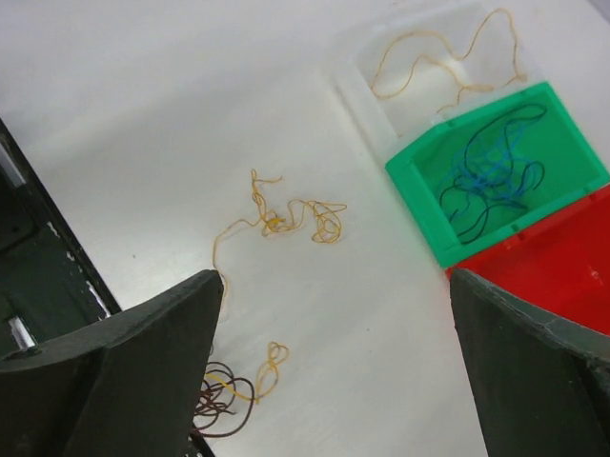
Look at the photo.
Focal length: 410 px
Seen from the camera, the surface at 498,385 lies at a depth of 10.1 cm.
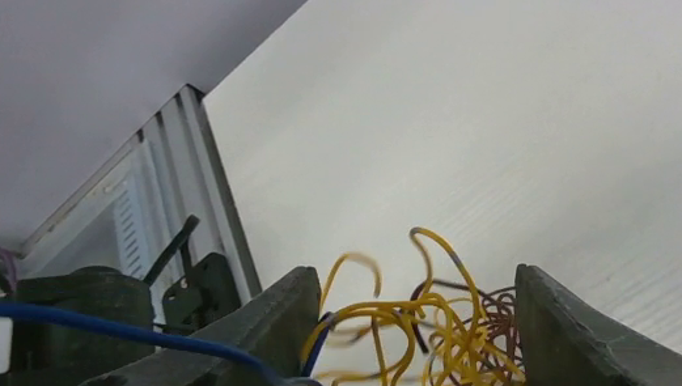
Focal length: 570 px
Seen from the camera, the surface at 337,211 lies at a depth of 42.5 cm.
